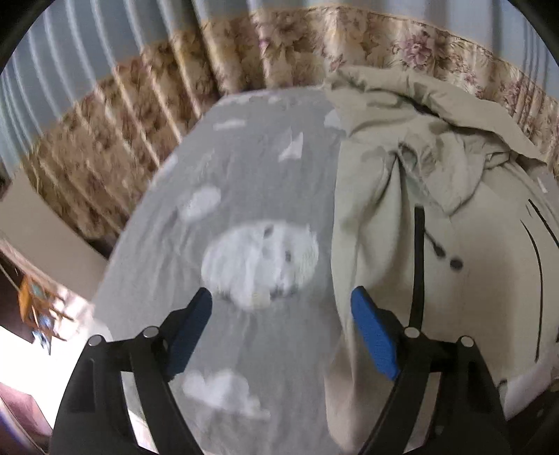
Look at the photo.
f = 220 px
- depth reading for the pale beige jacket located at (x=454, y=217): 180 millimetres
